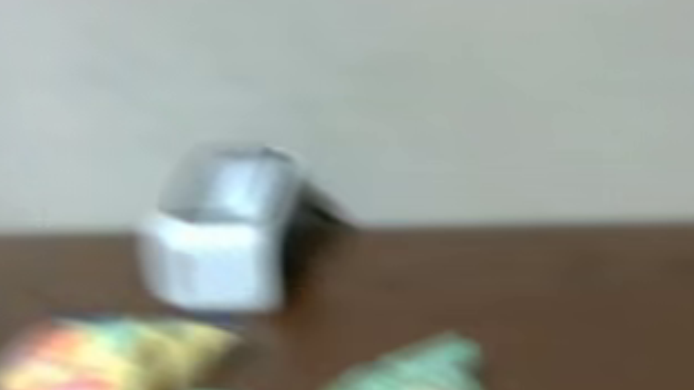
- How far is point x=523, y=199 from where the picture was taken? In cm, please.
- 61.2 cm, roughly.
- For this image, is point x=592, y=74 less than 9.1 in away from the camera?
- no
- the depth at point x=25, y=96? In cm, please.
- The camera is 70.3 cm from point x=25, y=96.
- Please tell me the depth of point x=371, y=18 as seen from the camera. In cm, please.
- Around 59.3 cm.
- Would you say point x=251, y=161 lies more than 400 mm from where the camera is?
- yes
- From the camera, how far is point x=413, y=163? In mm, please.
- Point x=413, y=163 sits about 628 mm away.
